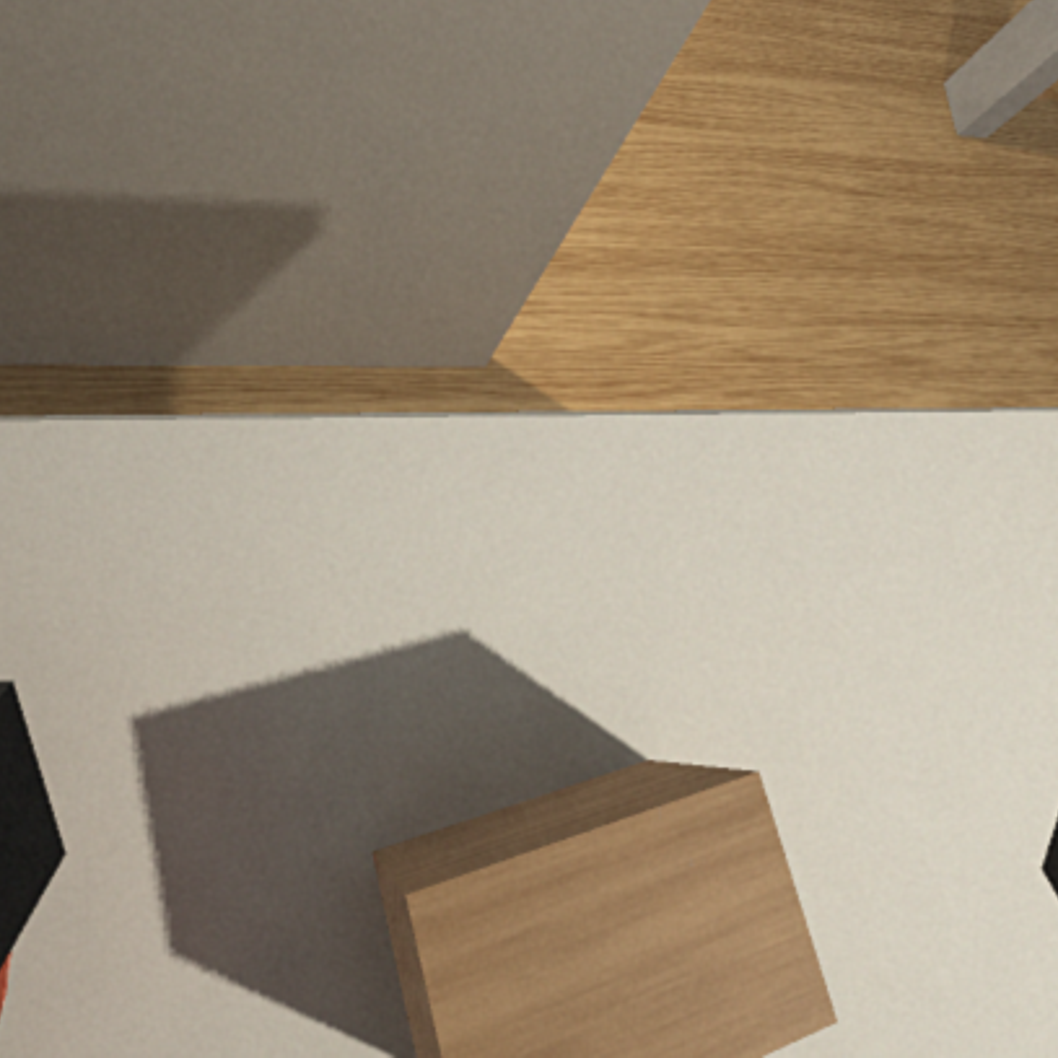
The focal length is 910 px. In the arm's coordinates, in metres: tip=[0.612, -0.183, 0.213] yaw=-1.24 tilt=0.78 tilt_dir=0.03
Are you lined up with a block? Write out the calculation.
Block: at (608, 924)
Spot straight below the gripper: (381, 742)
Error right in the picture ≈ 0.037 m
Error up in the picture ≈ -0.031 m
Picture right, in the arm's axes = (cos(yaw), sin(yaw)) = (cos(-1.24), sin(-1.24)) = (0.325, -0.946)
Picture up, in the arm's axes = (-sin(yaw), cos(yaw)) = (0.946, 0.325)
Move = error right × picture right + error up × picture up = 0.037 × (0.325, -0.946) + (-0.031) × (0.946, 0.325) = (-0.017, -0.045) m
New position = tip + move = (0.612, -0.183) + (-0.017, -0.045) = (0.595, -0.228) m
Distance to move = √((-0.017)² + (-0.045)²) = 0.048 m
Lined up (within 0.02 m)? 0.048 ≥ 0.02, so no
